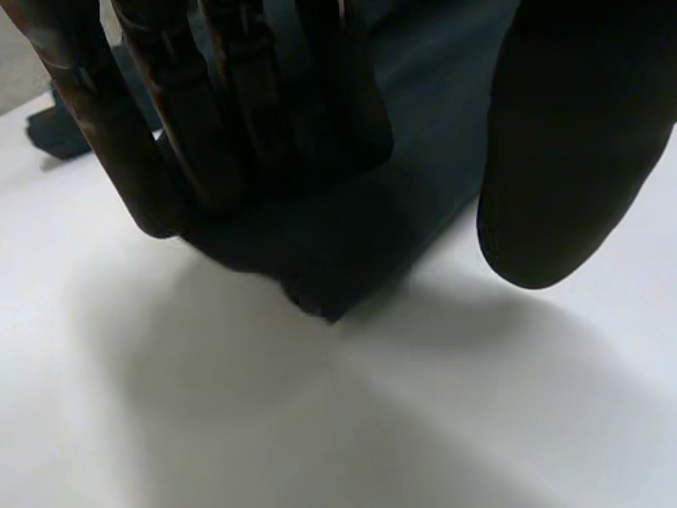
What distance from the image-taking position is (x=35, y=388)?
0.575 feet

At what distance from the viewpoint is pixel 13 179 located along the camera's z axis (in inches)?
13.17

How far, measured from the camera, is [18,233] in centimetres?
26.7

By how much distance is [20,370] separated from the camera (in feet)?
0.601

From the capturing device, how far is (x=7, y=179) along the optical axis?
338 millimetres

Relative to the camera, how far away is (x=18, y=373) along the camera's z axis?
18.2 centimetres
